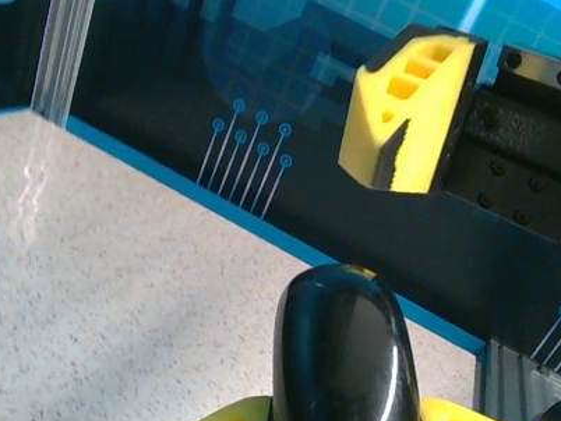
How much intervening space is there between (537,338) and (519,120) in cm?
59.6

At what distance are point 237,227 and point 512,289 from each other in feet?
1.23

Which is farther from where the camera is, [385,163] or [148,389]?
[148,389]

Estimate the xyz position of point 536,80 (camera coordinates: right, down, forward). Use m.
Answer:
(0.095, -0.048, 0.193)

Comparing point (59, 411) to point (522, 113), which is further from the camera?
point (59, 411)

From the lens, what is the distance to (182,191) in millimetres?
791

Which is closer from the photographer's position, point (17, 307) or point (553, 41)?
point (17, 307)

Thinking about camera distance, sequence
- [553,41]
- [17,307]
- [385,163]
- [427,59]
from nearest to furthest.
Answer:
[385,163], [427,59], [17,307], [553,41]

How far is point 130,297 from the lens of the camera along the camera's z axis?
0.53 meters

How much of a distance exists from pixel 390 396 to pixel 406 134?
4.20 inches

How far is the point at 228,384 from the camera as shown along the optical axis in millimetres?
478

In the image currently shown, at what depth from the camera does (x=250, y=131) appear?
76.9 centimetres

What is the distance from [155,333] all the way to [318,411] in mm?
461

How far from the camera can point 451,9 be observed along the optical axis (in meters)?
0.63

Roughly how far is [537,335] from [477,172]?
581 millimetres

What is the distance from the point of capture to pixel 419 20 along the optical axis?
0.65m

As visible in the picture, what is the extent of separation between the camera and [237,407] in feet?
0.28

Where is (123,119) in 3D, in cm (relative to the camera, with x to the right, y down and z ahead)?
(-23.0, -13.5, 84.0)

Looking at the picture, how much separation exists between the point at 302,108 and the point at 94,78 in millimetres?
325

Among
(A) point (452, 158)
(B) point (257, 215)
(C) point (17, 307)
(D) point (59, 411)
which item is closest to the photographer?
(A) point (452, 158)

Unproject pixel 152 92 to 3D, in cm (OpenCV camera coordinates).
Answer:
(-18.0, -16.8, 80.9)

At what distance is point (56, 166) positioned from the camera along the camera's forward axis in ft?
2.30

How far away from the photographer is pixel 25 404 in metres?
0.39
